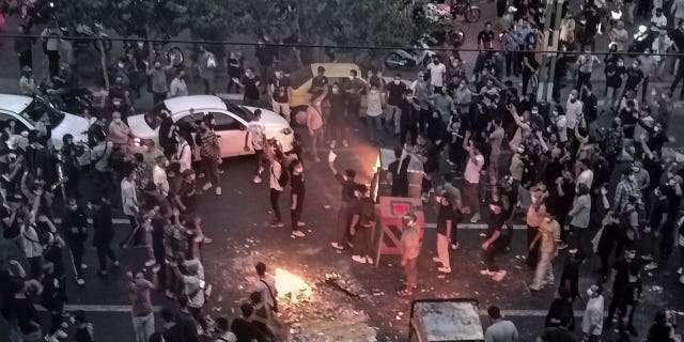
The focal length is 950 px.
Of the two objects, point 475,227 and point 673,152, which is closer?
point 475,227

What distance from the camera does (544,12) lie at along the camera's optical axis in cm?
2189

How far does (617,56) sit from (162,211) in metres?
11.6

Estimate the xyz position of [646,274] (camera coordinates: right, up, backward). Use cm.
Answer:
(479, -162, -1491)

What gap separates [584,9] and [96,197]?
555 inches

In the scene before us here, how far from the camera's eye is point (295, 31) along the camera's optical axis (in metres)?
21.3

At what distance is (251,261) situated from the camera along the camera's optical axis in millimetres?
14781

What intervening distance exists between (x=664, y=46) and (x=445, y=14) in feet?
16.8

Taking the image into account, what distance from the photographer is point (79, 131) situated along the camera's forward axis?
56.5 ft

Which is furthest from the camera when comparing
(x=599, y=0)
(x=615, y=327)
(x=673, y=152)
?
(x=599, y=0)

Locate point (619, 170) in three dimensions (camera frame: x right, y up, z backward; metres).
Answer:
(5.29, 0.01, -18.06)

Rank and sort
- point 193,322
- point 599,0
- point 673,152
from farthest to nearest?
1. point 599,0
2. point 673,152
3. point 193,322

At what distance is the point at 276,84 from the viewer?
1897 centimetres

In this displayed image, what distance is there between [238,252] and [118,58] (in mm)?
7923

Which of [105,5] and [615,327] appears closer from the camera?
[615,327]

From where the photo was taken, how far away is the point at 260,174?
17.4m

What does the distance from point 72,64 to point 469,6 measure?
33.5 feet

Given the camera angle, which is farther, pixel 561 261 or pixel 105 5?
pixel 105 5

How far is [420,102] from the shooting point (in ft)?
60.0

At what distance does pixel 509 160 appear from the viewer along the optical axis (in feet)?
56.5

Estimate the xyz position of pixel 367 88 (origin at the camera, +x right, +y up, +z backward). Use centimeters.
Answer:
(51, 167, -1908)

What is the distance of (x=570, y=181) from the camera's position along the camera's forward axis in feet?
49.4

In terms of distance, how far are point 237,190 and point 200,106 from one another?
6.36 feet
